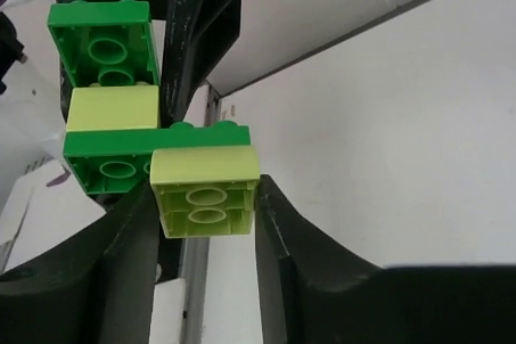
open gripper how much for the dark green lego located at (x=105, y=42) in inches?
1.3

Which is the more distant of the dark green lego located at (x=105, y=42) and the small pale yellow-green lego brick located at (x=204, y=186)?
dark green lego

